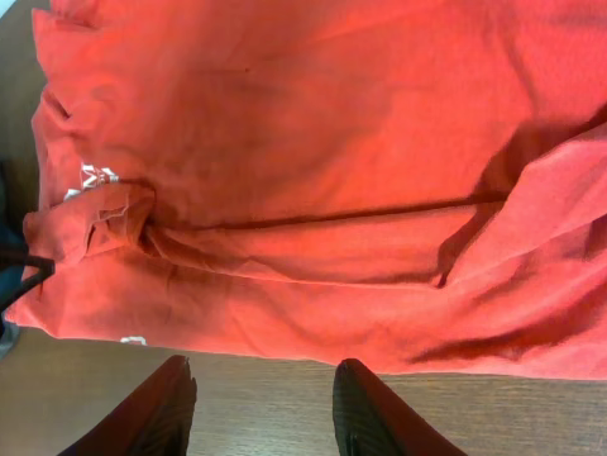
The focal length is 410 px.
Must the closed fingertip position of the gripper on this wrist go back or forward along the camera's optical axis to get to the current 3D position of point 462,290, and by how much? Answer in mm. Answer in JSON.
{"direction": "forward", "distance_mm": 139}

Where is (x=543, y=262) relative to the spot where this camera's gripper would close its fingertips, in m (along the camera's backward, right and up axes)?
(-0.117, 0.126, 0.018)

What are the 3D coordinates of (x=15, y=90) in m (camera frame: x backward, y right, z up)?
(-0.516, -0.391, 0.187)

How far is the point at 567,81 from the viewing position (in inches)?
8.61

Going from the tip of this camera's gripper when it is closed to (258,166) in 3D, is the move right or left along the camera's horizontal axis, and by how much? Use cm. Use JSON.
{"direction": "left", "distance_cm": 2.5}

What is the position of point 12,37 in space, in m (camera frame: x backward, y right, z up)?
(-0.528, -0.406, 0.266)

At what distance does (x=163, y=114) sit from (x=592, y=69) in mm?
308

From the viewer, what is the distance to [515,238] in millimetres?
212

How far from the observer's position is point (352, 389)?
8.0cm

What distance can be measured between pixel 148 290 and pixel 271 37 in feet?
0.786

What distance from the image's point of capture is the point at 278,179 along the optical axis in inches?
11.87

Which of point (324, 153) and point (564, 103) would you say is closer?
point (564, 103)

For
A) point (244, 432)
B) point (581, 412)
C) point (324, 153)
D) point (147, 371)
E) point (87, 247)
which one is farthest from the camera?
point (87, 247)

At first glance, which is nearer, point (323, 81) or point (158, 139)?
point (323, 81)

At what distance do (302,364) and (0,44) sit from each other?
0.620 meters

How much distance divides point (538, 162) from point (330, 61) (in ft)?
0.488

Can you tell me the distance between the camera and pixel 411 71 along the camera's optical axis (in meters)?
0.258

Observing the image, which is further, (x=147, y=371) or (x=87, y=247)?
(x=87, y=247)

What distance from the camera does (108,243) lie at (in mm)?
388

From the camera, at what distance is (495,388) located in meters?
0.230

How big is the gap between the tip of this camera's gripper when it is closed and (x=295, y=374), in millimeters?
209

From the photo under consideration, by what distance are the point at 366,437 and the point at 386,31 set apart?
0.256 m

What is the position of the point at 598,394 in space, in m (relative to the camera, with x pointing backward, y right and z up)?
(-0.210, 0.140, -0.079)

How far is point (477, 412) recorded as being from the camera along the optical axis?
9.22 inches

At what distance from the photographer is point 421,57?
0.255 meters

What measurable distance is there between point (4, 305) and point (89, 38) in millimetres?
280

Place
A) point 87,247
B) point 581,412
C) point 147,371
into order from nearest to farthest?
point 581,412 < point 147,371 < point 87,247
